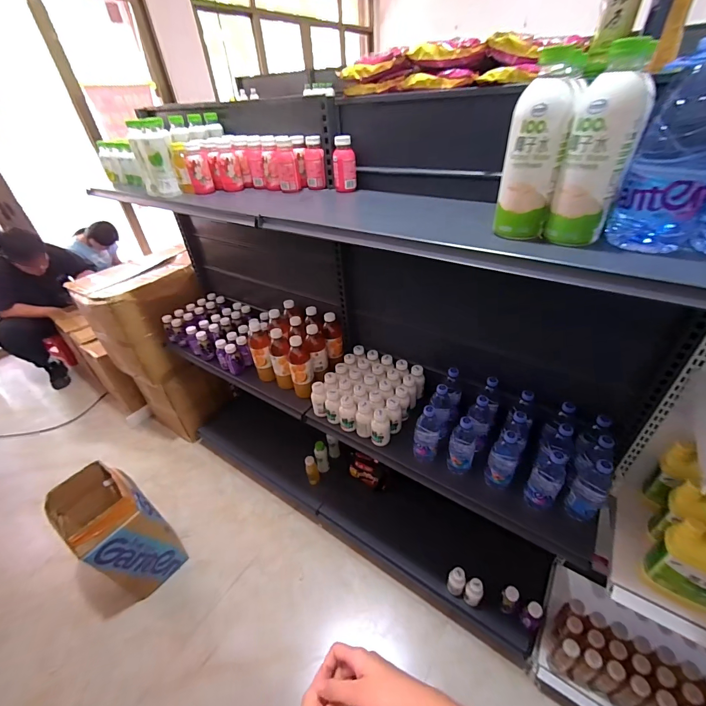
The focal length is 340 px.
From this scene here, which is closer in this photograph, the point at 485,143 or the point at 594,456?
the point at 485,143

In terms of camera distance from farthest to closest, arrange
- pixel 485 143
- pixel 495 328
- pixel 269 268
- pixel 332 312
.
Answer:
pixel 269 268 → pixel 332 312 → pixel 495 328 → pixel 485 143

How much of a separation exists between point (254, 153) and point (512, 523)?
4.231ft

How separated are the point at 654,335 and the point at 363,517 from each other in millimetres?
1293

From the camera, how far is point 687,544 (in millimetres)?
655

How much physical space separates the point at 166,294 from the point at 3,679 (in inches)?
63.16

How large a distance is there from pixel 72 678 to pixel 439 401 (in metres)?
1.657

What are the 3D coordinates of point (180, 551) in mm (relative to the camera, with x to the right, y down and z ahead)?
(-768, 886, 1525)

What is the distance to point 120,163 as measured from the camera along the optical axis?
1.223m

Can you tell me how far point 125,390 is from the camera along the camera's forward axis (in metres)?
2.137

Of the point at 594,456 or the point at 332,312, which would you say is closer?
the point at 594,456

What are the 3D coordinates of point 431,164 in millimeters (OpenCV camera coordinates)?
(197, -473, 847)

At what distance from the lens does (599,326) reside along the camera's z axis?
32.60 inches

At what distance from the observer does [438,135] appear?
0.799 metres

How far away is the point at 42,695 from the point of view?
1.220m

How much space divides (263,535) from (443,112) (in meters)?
1.753

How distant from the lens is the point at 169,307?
1.692 meters

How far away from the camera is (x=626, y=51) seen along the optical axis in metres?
0.421

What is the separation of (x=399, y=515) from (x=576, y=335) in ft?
3.581

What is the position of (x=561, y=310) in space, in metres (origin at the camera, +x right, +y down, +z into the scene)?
(0.561, -0.114, 0.899)

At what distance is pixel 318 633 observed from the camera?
52.14 inches

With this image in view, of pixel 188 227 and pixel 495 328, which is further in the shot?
pixel 188 227

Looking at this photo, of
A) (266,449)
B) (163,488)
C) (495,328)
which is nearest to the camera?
(495,328)
